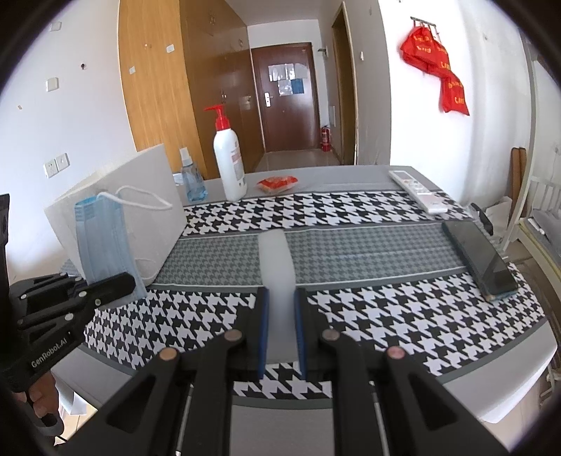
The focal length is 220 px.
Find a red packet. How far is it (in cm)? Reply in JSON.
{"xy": [277, 182], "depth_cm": 42.3}
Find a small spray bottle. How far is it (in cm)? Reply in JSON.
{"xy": [191, 181], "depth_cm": 44.1}
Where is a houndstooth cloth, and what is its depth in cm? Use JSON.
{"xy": [368, 302], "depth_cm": 20.2}
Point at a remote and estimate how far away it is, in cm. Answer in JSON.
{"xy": [417, 191], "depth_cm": 34.5}
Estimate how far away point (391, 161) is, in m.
1.198
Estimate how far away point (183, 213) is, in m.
0.364
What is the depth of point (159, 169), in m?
0.281
